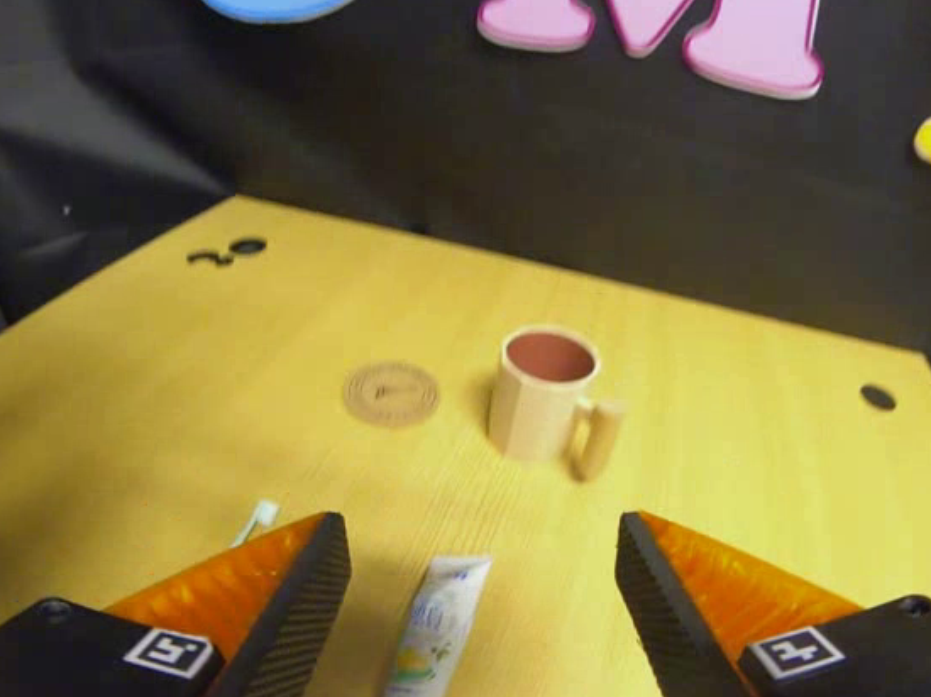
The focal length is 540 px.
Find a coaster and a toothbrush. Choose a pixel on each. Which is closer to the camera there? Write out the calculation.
Coaster: pixel (391, 393), depth ≈ 47.9 cm
Toothbrush: pixel (258, 521), depth ≈ 32.6 cm
Depths: 32.6 < 47.9
Answer: toothbrush
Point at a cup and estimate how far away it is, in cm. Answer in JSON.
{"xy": [549, 393], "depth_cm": 37.1}
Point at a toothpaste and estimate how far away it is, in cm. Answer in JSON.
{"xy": [429, 643], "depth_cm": 25.2}
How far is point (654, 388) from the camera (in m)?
0.52
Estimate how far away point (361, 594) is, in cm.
28.8
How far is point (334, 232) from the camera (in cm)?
78.1
